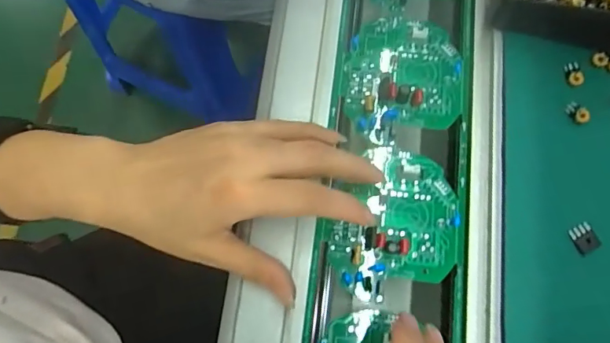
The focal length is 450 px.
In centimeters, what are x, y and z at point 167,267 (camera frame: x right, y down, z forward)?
(-15.6, 10.9, 51.4)

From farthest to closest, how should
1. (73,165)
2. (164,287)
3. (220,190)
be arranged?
(164,287), (73,165), (220,190)

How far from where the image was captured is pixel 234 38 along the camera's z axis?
3.488 ft

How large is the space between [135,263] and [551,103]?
0.43 meters

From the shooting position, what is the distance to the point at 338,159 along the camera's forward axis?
26.2cm

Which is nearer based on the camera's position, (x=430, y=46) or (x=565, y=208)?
(x=565, y=208)

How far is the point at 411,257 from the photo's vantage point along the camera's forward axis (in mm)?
286

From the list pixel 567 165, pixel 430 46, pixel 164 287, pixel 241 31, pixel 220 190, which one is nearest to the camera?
pixel 220 190

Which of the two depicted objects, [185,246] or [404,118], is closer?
[185,246]

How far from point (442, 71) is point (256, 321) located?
0.21 m

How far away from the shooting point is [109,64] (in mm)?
983

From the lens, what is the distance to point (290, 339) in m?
0.27

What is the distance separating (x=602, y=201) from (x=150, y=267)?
0.43 metres

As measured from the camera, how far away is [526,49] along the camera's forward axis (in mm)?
313

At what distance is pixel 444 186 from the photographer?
0.30m

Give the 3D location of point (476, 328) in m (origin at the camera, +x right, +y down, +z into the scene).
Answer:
(0.102, 0.093, 0.268)

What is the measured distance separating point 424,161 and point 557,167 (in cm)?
8.6

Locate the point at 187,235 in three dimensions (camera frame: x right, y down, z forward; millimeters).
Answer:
(-66, 36, 256)

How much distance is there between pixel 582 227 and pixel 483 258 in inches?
2.45

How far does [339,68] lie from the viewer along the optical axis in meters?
0.32

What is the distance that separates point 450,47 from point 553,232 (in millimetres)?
144

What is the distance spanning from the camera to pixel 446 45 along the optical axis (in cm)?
32.6
